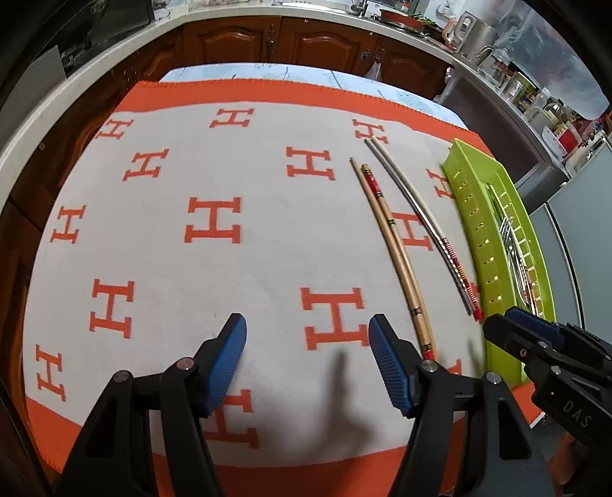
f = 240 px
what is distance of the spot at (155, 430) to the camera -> I'd estimate 10.5 cm.
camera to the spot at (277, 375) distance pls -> I'd estimate 14.0 cm.
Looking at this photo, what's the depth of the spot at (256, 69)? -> Approximately 32.3 cm.
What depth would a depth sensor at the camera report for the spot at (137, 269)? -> 15.0 cm.
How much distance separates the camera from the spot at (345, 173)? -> It's 22.2 cm away.
